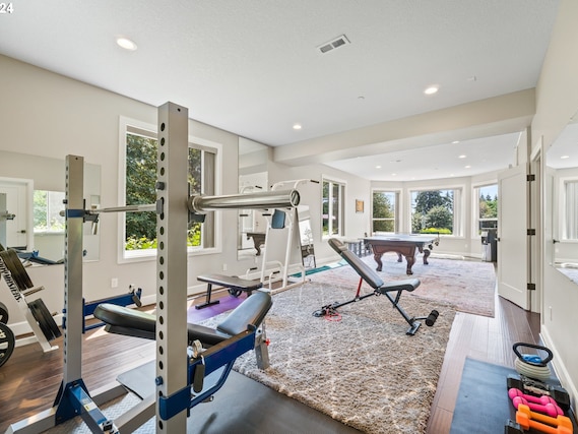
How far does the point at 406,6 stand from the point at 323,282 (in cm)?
409

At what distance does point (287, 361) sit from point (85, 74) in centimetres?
353

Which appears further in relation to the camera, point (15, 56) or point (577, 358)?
point (15, 56)

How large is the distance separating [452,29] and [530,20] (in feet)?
1.85

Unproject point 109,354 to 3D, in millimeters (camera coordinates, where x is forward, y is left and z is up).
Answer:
(2333, 1545, -1179)

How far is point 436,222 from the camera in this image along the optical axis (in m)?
9.65

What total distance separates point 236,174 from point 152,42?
2.59 metres

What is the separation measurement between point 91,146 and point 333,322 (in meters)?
3.44

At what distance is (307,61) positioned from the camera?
2697mm

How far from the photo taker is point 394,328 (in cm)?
279

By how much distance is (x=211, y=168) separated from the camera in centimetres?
466

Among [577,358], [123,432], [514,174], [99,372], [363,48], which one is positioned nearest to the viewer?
[123,432]

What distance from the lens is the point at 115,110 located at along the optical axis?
11.0 feet

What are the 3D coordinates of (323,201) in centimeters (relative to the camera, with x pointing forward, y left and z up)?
(751, -97, 42)

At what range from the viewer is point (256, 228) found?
5.45 m

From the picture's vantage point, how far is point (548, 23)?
2.13 meters

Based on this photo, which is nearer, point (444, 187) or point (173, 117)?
point (173, 117)

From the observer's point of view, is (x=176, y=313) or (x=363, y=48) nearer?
(x=176, y=313)

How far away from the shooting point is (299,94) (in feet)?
11.1

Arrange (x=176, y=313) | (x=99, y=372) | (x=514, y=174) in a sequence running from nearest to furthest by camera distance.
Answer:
(x=176, y=313) < (x=99, y=372) < (x=514, y=174)

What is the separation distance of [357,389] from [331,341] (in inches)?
28.7

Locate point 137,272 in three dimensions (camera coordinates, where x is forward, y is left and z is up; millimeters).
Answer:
(3570, 1993, -737)

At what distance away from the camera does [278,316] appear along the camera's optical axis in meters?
3.15
